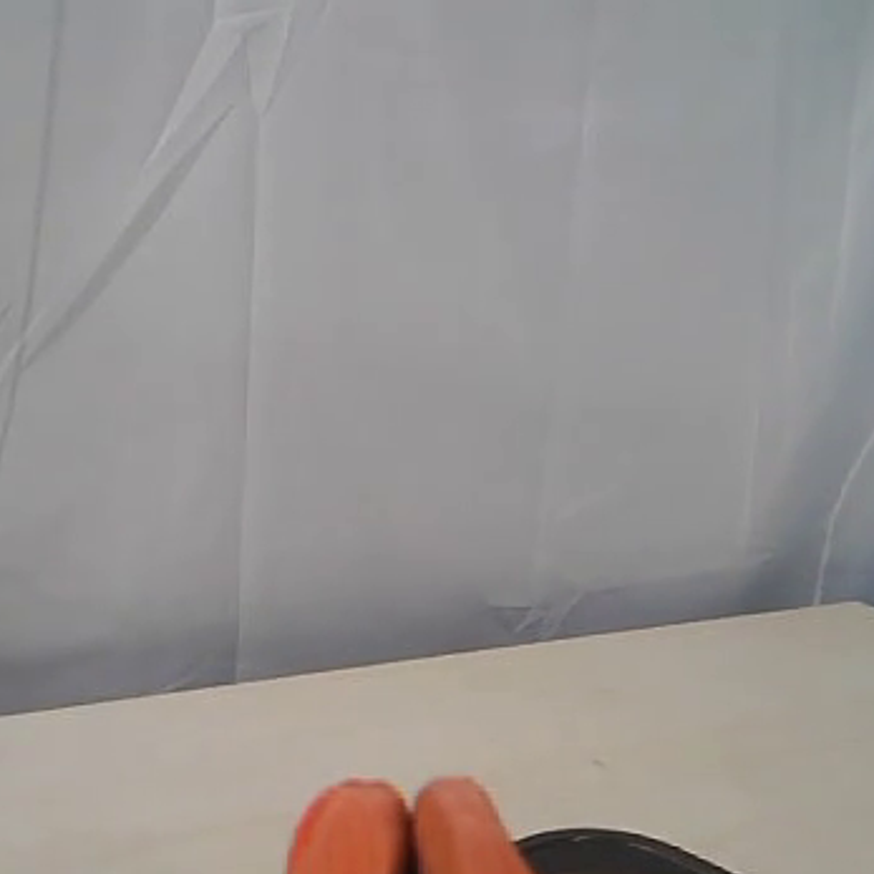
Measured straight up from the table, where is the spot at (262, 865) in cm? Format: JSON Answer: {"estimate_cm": 0.0}
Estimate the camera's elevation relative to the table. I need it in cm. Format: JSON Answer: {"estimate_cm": 30.5}
